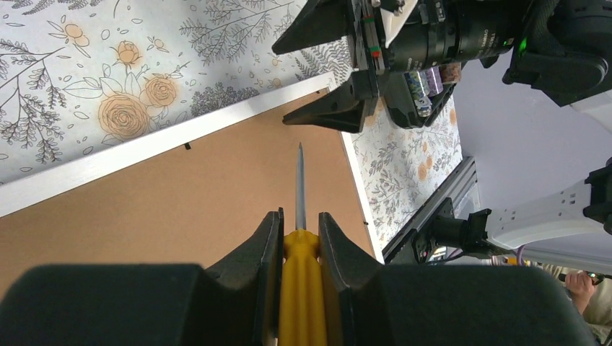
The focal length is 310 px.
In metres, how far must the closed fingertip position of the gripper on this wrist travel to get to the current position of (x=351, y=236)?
0.32

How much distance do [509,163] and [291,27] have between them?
78.2 centimetres

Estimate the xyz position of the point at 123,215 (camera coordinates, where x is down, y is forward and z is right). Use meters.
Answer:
(0.031, 0.248, -0.148)

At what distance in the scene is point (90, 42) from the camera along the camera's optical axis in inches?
9.70

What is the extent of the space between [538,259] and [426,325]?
107.3 cm

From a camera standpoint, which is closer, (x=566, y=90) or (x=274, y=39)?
(x=566, y=90)

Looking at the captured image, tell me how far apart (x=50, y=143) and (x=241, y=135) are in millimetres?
156

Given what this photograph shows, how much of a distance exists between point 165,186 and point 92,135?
6.8cm

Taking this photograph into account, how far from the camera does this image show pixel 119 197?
9.68 inches

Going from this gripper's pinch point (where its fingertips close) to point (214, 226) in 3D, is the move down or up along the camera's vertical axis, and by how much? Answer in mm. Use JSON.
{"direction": "down", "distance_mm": 30}

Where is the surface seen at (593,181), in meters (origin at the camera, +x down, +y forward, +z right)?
(0.006, 0.392, 0.365)

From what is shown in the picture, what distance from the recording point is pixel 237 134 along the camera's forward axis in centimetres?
31.9

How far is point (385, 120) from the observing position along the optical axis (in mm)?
552

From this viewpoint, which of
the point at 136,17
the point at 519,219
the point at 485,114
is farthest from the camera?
the point at 485,114

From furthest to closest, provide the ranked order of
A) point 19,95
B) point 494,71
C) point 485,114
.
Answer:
point 485,114 > point 494,71 > point 19,95

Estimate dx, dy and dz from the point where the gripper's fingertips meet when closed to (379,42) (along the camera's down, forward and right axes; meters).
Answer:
(-0.116, 0.074, 0.054)

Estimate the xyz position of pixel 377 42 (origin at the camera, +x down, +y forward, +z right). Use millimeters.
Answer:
(-97, 222, 50)

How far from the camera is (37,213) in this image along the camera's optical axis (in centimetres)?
21.5

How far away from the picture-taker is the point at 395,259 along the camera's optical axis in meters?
0.58

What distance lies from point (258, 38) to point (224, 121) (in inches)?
4.77

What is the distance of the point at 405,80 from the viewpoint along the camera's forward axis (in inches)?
19.64

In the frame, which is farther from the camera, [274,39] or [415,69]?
[274,39]

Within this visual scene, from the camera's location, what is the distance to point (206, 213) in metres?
0.30

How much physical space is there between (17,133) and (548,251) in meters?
1.11

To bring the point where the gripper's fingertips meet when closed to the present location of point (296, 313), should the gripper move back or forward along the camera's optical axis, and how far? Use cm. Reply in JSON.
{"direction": "back", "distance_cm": 6.2}

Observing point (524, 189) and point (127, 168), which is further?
point (524, 189)

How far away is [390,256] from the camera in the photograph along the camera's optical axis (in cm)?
57.5
